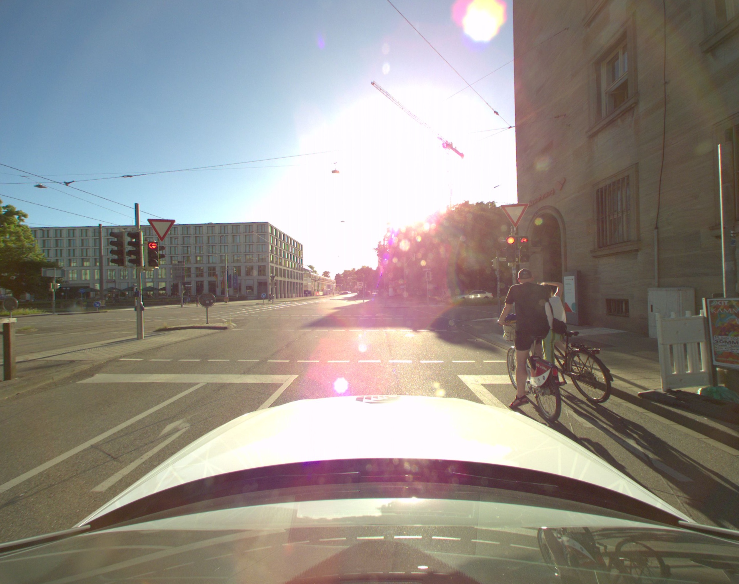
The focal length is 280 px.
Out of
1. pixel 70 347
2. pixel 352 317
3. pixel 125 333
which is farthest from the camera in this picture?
pixel 352 317

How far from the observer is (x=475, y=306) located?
76.3 ft

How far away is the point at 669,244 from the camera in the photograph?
706 cm

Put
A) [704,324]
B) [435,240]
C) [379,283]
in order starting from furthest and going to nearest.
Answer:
[379,283]
[435,240]
[704,324]

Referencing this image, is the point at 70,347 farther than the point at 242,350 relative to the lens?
Yes

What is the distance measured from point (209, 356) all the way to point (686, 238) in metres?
11.8

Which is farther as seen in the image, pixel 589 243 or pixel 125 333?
pixel 125 333

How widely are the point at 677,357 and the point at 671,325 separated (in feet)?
1.34

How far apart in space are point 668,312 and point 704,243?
459 centimetres

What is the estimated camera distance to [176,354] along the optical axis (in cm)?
702

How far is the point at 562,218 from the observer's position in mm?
11011

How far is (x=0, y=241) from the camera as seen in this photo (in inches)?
1485

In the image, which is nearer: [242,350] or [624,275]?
[242,350]

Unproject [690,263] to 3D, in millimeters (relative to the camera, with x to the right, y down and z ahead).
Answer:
(7500, -632, 6555)

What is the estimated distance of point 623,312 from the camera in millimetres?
8634

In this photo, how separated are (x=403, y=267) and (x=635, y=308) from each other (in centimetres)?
3800

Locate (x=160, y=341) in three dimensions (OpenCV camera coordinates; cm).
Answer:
(-679, 158, 875)

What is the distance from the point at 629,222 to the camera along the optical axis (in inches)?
321

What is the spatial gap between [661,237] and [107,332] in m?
19.9

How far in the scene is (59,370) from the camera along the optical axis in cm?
536

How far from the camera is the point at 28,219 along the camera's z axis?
4284 cm

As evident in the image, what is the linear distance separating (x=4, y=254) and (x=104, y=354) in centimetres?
5060

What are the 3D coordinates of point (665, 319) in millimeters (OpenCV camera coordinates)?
(3854, 386, 3666)
